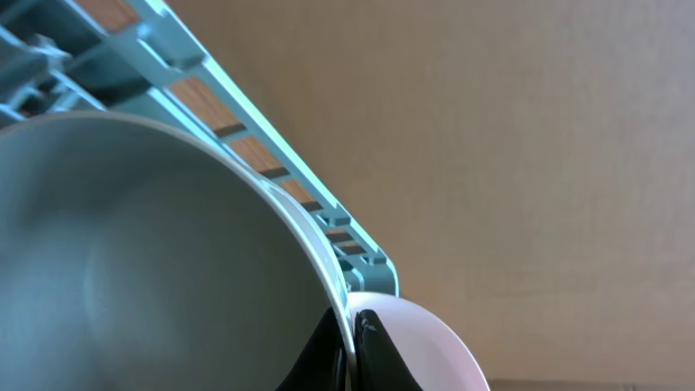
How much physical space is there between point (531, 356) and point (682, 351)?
1.016 feet

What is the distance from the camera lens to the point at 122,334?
0.439 feet

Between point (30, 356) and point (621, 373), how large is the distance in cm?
123.8

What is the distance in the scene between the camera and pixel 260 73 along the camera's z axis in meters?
0.39

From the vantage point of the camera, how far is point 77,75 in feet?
0.70

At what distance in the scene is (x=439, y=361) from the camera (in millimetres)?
271

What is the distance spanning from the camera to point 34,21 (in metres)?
0.19

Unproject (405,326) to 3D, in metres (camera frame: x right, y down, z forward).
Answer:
(0.046, 0.104, 0.287)

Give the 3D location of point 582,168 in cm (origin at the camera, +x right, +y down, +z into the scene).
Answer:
(27.1, -3.2, 41.3)

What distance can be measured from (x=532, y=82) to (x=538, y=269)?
37.4 centimetres

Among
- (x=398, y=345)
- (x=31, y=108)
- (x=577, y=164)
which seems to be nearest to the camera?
(x=31, y=108)

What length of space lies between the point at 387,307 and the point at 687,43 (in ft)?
1.08

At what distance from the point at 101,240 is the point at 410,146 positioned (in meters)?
0.35

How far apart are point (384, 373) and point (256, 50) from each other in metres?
0.37

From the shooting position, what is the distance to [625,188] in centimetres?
42.5

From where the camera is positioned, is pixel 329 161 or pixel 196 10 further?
pixel 329 161

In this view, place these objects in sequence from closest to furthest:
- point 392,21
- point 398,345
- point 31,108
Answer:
point 31,108 < point 398,345 < point 392,21

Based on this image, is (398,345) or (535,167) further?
(535,167)

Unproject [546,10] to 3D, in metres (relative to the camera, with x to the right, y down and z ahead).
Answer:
(0.163, -0.151, 0.292)

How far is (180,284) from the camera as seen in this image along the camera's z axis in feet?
0.45

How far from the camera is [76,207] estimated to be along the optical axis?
126 millimetres

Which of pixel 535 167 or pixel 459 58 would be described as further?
pixel 535 167

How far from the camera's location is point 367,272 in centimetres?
42.7
